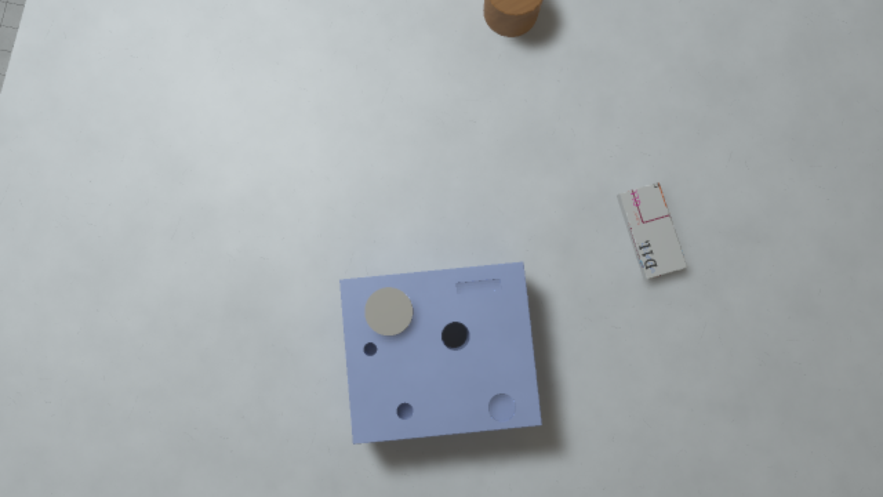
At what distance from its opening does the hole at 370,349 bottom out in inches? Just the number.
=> 0.7
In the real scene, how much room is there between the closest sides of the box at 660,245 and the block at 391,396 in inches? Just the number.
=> 4.6
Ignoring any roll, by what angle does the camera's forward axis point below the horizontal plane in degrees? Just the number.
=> 84
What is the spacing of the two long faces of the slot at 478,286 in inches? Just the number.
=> 0.4
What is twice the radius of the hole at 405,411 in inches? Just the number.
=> 0.6
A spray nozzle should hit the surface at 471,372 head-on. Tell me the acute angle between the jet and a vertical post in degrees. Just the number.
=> 0
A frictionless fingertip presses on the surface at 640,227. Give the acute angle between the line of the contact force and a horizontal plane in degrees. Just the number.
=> 90
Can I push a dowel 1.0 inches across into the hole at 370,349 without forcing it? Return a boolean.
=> false
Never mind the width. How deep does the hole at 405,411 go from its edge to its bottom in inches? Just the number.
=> 0.6
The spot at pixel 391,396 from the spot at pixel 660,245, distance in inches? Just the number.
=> 11.7
